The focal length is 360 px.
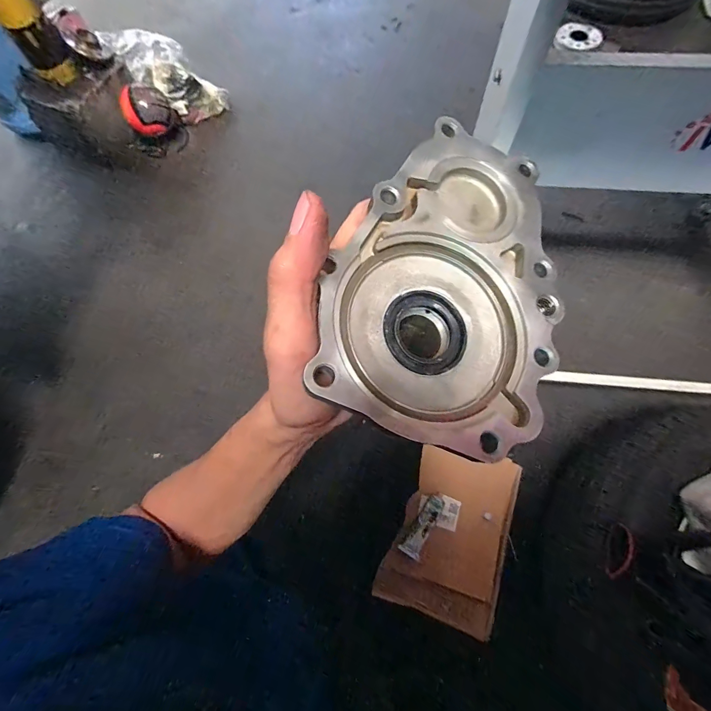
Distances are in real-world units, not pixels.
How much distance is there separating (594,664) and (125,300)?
1345mm

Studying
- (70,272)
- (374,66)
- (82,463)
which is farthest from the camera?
(374,66)

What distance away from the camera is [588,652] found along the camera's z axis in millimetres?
552

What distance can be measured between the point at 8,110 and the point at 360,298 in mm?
1728

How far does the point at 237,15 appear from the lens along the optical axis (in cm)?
150.3

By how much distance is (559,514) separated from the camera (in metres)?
0.709

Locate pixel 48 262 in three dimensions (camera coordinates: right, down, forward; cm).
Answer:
(-96.7, -29.4, 114.6)

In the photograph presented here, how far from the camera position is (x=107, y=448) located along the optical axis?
0.967m

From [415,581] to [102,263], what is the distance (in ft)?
3.786

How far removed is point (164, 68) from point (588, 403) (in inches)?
60.90

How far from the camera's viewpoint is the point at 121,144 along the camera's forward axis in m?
1.152

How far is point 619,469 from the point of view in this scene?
0.639 m

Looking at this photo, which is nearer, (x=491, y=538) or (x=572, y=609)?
(x=572, y=609)

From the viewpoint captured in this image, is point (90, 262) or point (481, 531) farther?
point (90, 262)

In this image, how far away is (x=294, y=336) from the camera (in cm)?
16.2

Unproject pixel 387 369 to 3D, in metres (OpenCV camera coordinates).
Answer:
(0.015, 0.007, 0.175)

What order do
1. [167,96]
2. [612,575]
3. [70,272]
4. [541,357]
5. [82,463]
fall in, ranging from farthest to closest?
[167,96] > [70,272] > [82,463] > [612,575] > [541,357]

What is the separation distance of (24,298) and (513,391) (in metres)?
1.459

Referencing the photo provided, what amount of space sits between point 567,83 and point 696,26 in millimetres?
1336

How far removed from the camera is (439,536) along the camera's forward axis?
70.4 centimetres

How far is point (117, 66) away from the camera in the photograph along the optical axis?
108.8 centimetres

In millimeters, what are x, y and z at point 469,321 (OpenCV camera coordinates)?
(60, -18, 192)

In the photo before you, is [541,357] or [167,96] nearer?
[541,357]
